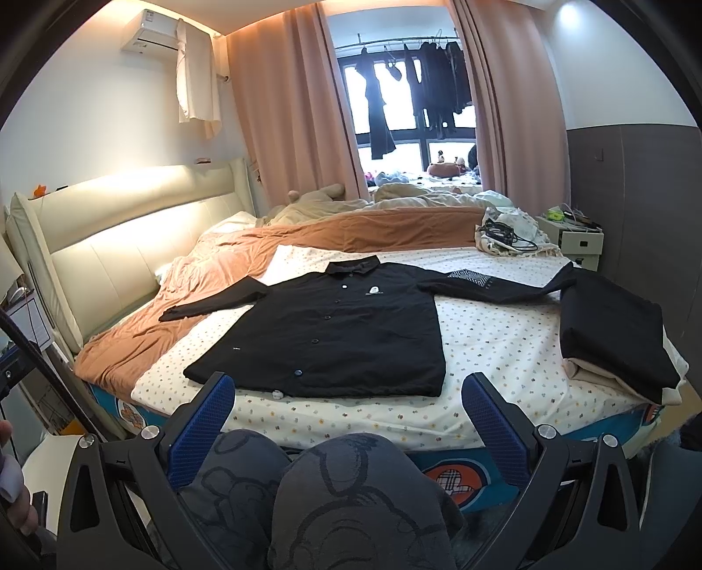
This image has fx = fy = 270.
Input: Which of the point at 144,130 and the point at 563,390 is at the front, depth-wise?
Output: Looks like the point at 563,390.
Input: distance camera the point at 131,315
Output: 36.6 inches, roughly.
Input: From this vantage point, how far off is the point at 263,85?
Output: About 63.3 inches from the camera.
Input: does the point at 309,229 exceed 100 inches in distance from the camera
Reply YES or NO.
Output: NO
